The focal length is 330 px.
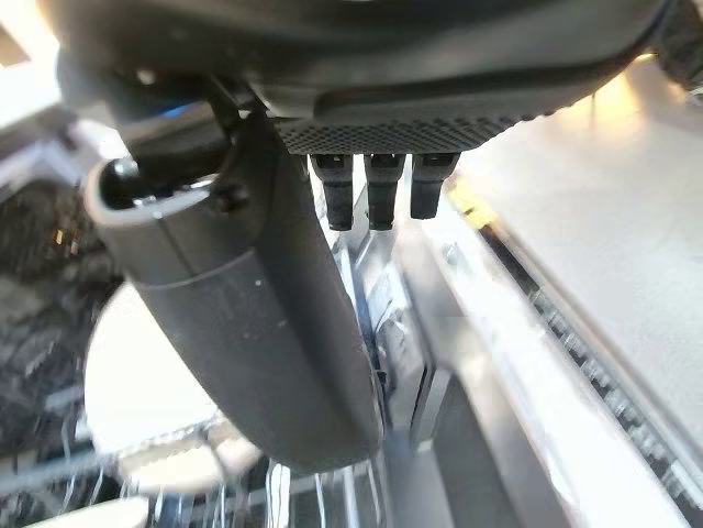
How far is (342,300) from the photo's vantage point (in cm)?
7.9

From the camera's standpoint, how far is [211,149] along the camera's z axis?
0.163 feet

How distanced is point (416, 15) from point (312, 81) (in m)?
0.017

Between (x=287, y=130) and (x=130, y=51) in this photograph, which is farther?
(x=287, y=130)

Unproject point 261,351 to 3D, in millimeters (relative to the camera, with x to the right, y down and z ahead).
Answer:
(-18, 15, 66)

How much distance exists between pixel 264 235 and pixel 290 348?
2.4 cm

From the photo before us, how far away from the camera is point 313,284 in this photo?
6.7 cm

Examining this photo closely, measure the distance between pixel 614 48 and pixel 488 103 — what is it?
0.018 m

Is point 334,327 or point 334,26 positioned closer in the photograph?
point 334,26

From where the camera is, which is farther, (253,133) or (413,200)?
(413,200)

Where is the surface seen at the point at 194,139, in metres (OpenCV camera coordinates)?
(-0.023, -0.020, 0.049)

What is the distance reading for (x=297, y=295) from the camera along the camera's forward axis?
64 mm

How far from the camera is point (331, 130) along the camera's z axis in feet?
0.219

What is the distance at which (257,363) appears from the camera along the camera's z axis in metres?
0.067

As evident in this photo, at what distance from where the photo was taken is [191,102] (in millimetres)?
48

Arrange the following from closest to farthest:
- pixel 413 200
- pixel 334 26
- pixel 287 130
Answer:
pixel 334 26, pixel 287 130, pixel 413 200

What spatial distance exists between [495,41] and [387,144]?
0.107ft

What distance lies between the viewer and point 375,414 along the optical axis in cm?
10.0

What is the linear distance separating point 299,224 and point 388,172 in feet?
0.261

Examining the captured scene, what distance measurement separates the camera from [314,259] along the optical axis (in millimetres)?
68

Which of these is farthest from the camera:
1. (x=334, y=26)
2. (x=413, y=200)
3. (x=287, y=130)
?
(x=413, y=200)

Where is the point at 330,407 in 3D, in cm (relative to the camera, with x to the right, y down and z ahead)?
(-0.5, 3.1, 7.9)
